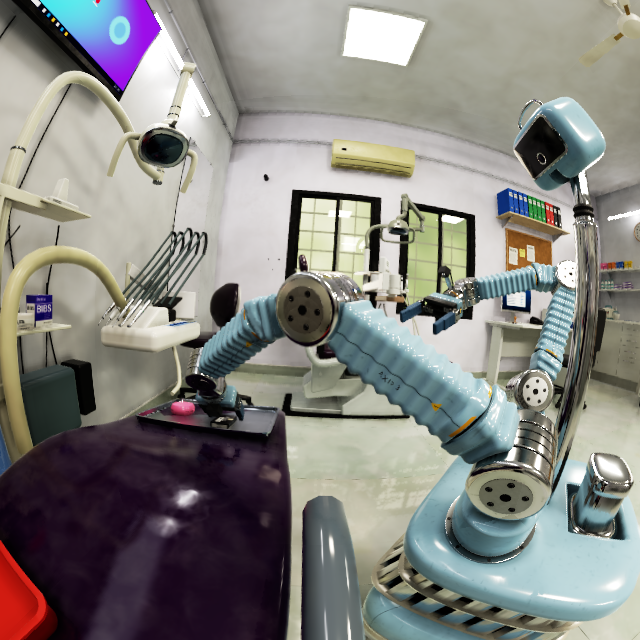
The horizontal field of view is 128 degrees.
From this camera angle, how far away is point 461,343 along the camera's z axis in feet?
9.893

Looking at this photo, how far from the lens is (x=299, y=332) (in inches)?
14.28

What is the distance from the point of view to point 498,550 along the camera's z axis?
0.253 meters

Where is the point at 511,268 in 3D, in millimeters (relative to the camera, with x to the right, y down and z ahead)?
(2372, -638, 2966)

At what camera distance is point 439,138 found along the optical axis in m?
2.830

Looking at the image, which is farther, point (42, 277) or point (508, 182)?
point (508, 182)

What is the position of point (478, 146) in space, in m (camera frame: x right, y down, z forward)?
(2.060, -2.255, 2.852)

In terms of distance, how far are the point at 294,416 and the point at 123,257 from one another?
58.10 inches

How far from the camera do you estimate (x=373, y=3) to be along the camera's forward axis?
44.01 inches

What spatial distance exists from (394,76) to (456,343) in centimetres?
291.1

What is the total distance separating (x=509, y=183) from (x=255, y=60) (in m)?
3.324

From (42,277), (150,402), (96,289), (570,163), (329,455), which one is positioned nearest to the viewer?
(570,163)

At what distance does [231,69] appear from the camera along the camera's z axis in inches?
75.64

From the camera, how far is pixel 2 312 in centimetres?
33.9

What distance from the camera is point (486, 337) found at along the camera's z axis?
9.925 ft

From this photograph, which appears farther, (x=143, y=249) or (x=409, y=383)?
(x=143, y=249)

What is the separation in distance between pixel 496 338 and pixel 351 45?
10.654ft

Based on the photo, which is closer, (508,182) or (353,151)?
(353,151)

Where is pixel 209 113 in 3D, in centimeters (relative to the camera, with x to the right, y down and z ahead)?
(-90.1, -168.3, 179.2)

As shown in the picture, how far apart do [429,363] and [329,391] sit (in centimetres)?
174.4

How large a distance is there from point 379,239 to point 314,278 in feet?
8.978

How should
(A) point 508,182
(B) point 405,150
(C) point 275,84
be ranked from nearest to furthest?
(C) point 275,84, (B) point 405,150, (A) point 508,182

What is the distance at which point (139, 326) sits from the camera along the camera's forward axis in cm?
95.5
